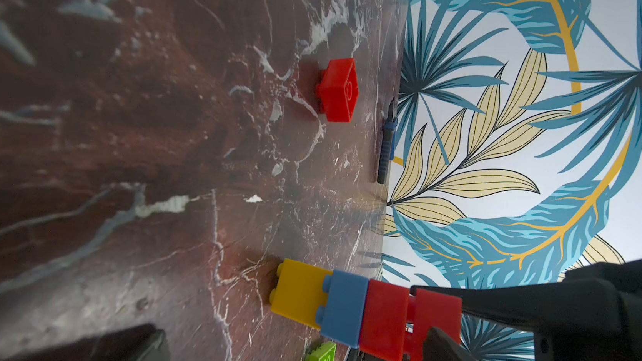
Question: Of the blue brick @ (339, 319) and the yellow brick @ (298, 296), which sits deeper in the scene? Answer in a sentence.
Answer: Measured from the camera, the farther of the blue brick @ (339, 319) and the yellow brick @ (298, 296) is the yellow brick.

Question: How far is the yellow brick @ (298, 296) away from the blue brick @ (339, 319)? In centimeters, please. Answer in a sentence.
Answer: In the real scene, the yellow brick @ (298, 296) and the blue brick @ (339, 319) are separated by 3.3 cm, point to point.

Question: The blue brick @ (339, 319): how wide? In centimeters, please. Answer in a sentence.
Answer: Width-wise, the blue brick @ (339, 319) comes in at 1.9 cm.

